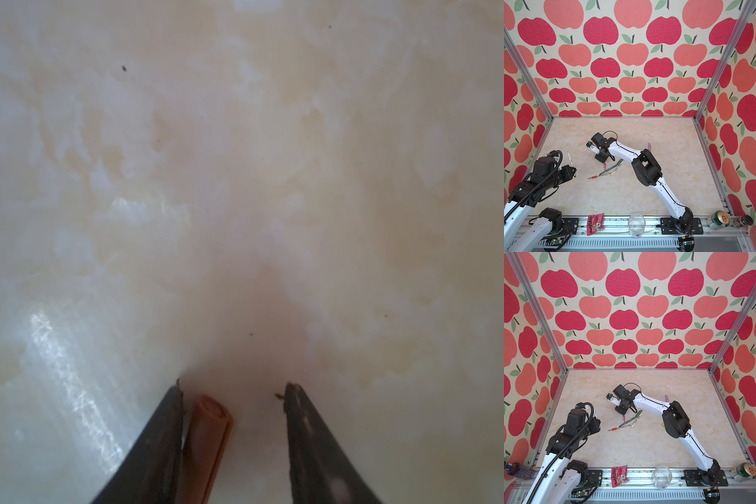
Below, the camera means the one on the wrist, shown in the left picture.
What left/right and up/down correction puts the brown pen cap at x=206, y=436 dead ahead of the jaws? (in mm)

left 8 mm, down 9 mm

